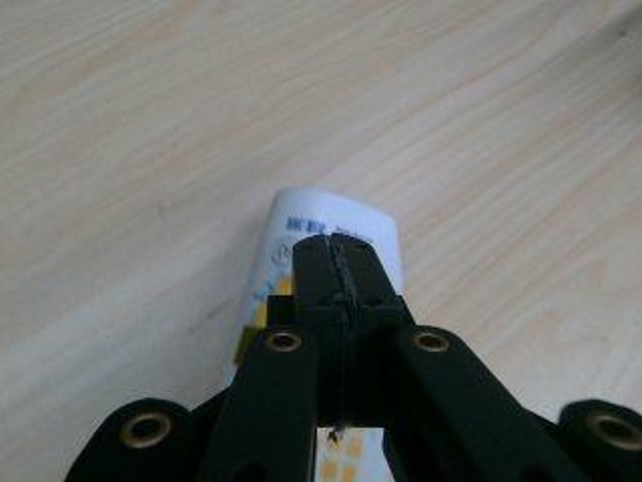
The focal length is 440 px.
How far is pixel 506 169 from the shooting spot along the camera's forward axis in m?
0.222

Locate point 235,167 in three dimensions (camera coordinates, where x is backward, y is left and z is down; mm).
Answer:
(-201, 40, -34)

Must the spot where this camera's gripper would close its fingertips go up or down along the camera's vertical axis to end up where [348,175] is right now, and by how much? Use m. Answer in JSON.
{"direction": "up", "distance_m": 0.038}

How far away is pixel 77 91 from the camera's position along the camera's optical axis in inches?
8.11

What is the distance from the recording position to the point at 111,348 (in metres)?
0.160

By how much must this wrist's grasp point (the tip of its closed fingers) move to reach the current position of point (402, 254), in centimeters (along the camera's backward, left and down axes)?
(-8.0, -3.4, -0.2)

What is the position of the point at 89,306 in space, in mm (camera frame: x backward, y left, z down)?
(-165, 91, 26)

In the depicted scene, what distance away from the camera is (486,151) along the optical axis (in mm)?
225

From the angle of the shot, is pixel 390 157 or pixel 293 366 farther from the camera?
pixel 390 157

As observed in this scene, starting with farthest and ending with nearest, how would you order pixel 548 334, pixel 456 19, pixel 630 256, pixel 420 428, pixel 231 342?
1. pixel 456 19
2. pixel 630 256
3. pixel 548 334
4. pixel 231 342
5. pixel 420 428

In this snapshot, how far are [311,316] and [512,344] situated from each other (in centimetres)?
13.7

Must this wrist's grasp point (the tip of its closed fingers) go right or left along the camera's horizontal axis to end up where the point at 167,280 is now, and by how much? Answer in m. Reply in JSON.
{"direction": "left", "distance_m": 0.064}

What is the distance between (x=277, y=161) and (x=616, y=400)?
0.173 metres

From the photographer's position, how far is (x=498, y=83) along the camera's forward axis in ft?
0.810

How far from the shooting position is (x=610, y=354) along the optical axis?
0.189 meters

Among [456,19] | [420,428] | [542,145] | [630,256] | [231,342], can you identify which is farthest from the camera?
[456,19]

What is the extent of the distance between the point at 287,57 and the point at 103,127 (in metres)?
0.102

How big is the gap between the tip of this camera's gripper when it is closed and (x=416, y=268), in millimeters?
88

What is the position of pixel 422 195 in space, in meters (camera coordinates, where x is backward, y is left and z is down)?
(-0.208, -0.047, -0.021)

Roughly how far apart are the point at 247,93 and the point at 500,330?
6.38 inches

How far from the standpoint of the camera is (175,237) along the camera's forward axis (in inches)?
7.16

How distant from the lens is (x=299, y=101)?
0.728 ft

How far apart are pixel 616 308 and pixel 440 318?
0.081m

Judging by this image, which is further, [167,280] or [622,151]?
[622,151]

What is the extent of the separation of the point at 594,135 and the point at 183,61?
22.1 cm

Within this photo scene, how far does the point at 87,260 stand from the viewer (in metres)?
0.172
